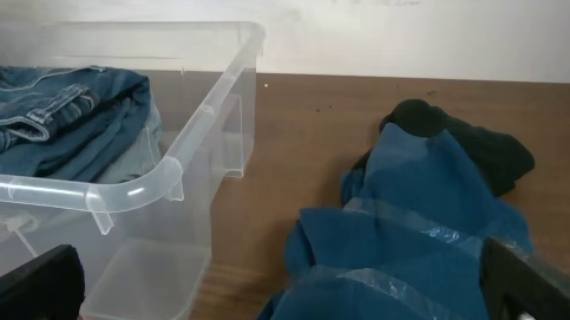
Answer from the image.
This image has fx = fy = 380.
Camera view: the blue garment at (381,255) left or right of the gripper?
right
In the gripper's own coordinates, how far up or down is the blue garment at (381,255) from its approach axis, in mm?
90 millimeters down
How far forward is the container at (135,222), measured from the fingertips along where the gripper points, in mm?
about 88 millimeters
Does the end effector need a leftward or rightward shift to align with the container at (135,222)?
left
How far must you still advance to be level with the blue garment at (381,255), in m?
about 0.099 meters
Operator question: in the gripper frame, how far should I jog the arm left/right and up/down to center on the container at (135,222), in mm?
68 millimeters left, then 58 millimeters down
